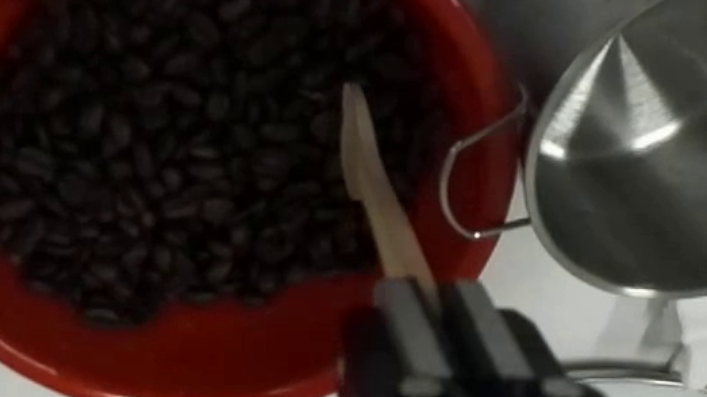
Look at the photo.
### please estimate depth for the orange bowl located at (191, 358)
roughly 29.3 cm

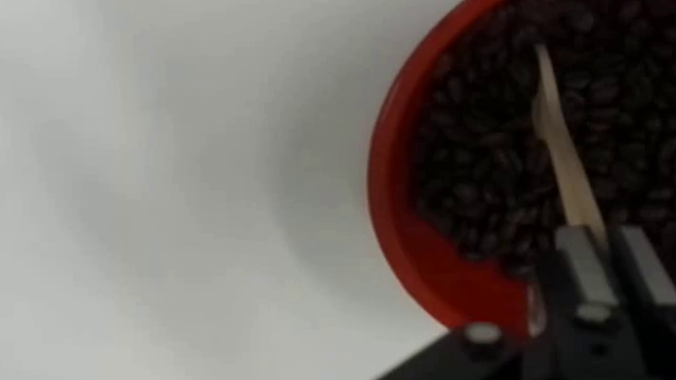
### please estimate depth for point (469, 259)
roughly 29.1 cm

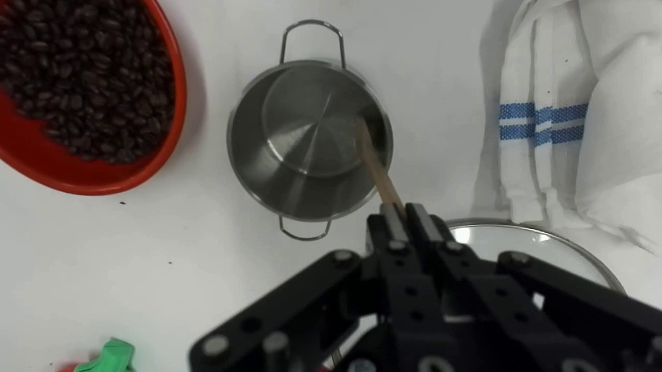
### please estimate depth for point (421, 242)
roughly 14.1 cm

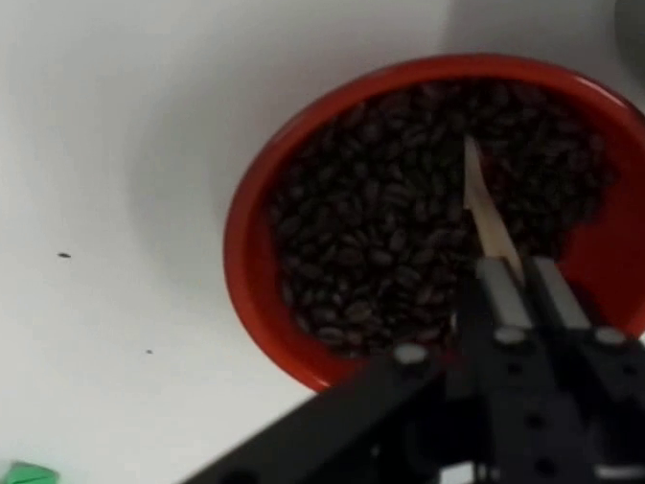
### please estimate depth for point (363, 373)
roughly 11.5 cm

